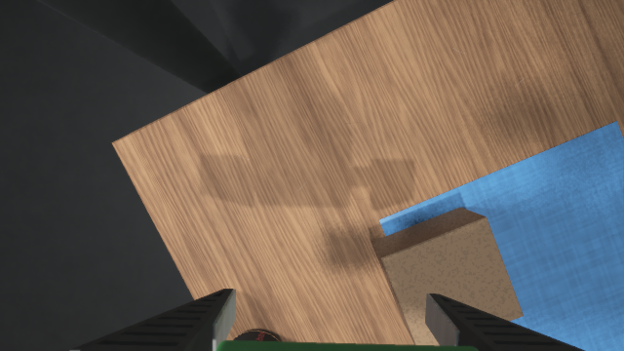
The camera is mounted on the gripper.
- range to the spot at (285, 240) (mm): 249
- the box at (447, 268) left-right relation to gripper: right
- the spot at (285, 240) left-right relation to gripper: left
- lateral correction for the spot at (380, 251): right
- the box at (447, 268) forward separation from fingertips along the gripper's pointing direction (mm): 68
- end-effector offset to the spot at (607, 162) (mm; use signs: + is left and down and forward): [-231, -64, 106]
